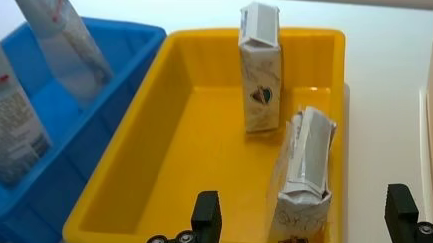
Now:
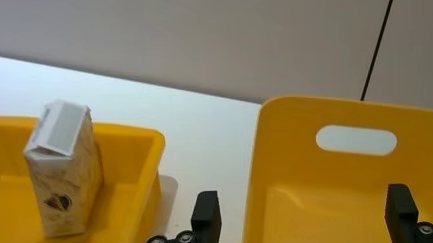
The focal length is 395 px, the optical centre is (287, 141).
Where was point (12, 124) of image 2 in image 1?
[207, 35]
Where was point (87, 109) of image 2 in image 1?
[277, 10]
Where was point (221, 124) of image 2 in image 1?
[376, 30]
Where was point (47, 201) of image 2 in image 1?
[253, 94]
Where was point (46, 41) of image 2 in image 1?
out of view
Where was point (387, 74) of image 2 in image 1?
out of view
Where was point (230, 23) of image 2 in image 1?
out of view
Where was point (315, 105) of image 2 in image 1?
out of view
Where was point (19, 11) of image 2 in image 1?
out of view
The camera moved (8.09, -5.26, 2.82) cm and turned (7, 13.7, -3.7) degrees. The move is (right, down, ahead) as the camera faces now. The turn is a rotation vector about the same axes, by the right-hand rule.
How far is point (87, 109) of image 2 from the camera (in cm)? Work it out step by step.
Match in image 1: (277, 10)
Lens distortion: small
Corrected for the turn = (277, 10) rotated by (-7, -13.7, 3.7) degrees = (189, 55)
Shift in x = 189 - 87 = 102 px
Pixels from centre = 189 - 287 = -98 px
Depth = (focal length * move right - pixels from centre * move ahead) / shift = (395 * 8.09 - (-98) * 2.82) / 102 = (3195.55 - (-276.36)) / 102 = 3471.91 / 102 = 34.0 cm
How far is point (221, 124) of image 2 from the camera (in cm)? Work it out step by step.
Match in image 1: (376, 30)
Lens distortion: small
Corrected for the turn = (376, 30) rotated by (-7, -13.7, 3.7) degrees = (284, 86)
Shift in x = 284 - 221 = 63 px
Pixels from centre = 284 - 287 = -3 px
Depth = (focal length * move right - pixels from centre * move ahead) / shift = (395 * 8.09 - (-3) * 2.82) / 63 = (3195.55 - (-8.46)) / 63 = 3204.01 / 63 = 50.9 cm
